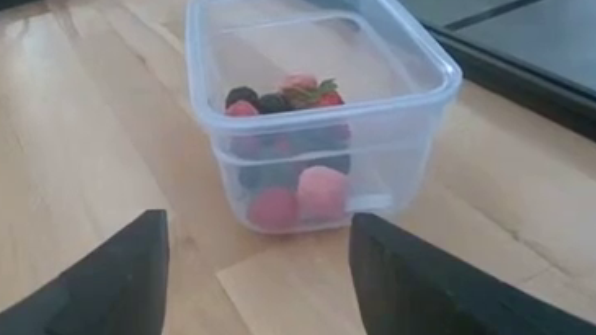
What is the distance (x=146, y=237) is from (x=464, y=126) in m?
0.33

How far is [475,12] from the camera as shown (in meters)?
2.79

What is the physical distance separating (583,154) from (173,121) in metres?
0.27

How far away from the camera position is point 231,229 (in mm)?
301

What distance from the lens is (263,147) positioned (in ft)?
0.81

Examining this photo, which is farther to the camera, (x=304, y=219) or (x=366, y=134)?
(x=304, y=219)

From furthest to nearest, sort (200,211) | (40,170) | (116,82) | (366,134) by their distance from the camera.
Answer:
(116,82)
(40,170)
(200,211)
(366,134)

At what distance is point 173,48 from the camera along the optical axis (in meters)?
0.49

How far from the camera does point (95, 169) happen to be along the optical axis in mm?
343

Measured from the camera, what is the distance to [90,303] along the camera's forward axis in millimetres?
65

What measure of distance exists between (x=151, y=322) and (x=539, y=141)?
0.34 m

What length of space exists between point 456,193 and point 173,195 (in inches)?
6.54

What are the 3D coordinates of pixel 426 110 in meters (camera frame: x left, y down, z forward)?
(-0.056, -0.026, 0.250)

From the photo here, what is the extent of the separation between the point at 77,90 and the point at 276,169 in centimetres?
25.9

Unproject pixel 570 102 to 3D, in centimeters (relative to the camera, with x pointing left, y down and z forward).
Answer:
(-17.4, -4.3, 37.6)

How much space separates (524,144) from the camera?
0.36 m

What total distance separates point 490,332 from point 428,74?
219mm

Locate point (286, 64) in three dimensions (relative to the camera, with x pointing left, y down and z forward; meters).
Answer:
(0.010, -0.076, 0.395)

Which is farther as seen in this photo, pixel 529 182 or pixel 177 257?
pixel 529 182

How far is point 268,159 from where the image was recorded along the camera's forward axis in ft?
0.82

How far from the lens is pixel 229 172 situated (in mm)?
253

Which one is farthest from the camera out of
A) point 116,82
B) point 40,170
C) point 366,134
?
point 116,82

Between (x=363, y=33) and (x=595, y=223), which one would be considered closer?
(x=595, y=223)
